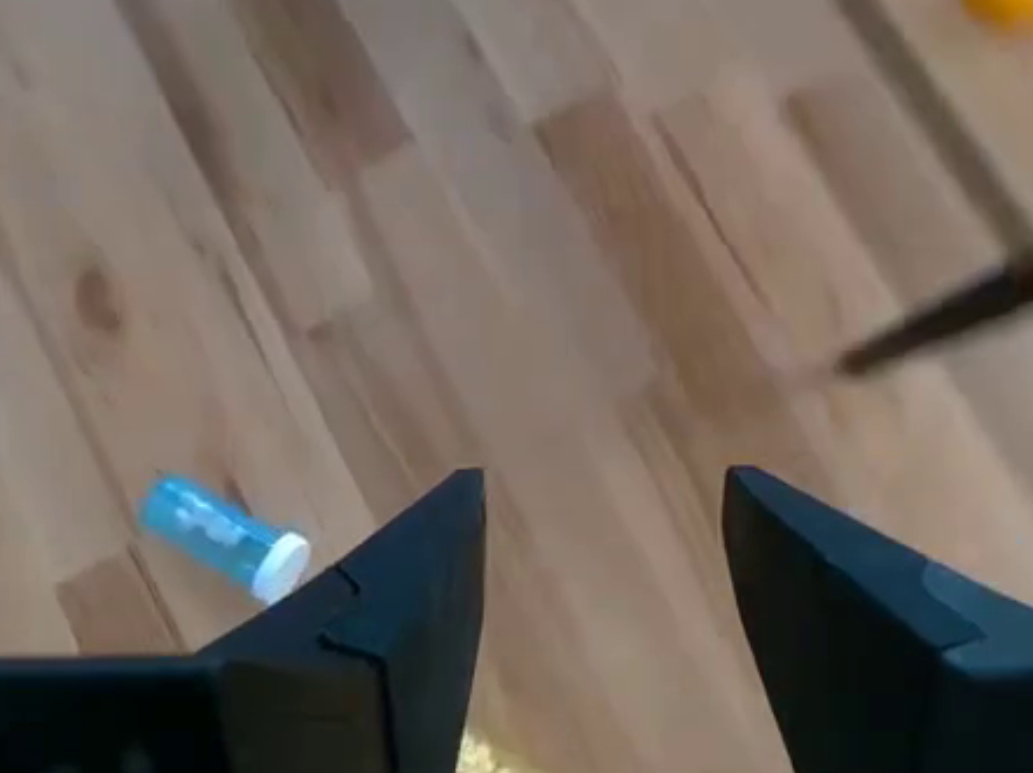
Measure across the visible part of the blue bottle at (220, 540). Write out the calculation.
Real size ~ 2.3 cm
Edges: (209, 564), (237, 507)
Apparent size = sqrt((237 - 209)**2 + (564 - 507)**2) = 64 px
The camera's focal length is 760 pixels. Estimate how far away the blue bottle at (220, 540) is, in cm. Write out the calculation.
Depth = focal length * real size / apparent size = 760 * 2.3 / 64 = 27.3 cm
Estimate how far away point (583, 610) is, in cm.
29.1
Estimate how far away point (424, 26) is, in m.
0.324
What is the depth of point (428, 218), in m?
0.313
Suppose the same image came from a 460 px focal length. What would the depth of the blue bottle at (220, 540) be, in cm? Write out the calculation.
Depth = focal length * real size / apparent size = 460 * 2.3 / 64 = 16.5 cm
